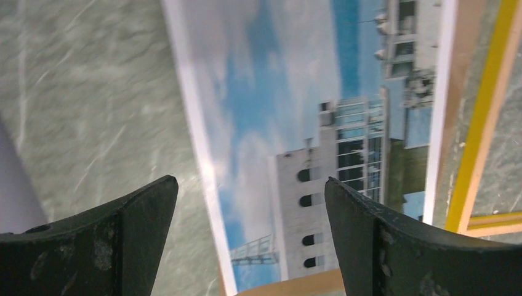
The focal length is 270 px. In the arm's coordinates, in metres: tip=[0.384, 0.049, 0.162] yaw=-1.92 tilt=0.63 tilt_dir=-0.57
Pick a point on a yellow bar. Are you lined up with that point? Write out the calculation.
Yellow bar: at (463, 200)
Going straight down, the gripper lands at: (233, 129)
Offset right in the picture ~ 0.319 m
Offset up in the picture ~ -0.106 m
Picture right, in the arm's axes = (cos(yaw), sin(yaw)) = (cos(-1.92), sin(-1.92)) = (-0.342, -0.940)
Picture up, in the arm's axes = (-sin(yaw), cos(yaw)) = (0.940, -0.342)
Move = offset right * picture right + offset up * picture up = 0.319 * (-0.342, -0.940) + (-0.106) * (0.940, -0.342) = (-0.209, -0.264) m
Goal = tip + move = (0.384, 0.049) + (-0.209, -0.264) = (0.175, -0.215) m
Length of the move = sqrt((-0.209)**2 + (-0.264)**2) = 0.337 m
Lined up (within 0.02 m)? 0.337 >= 0.02, so no
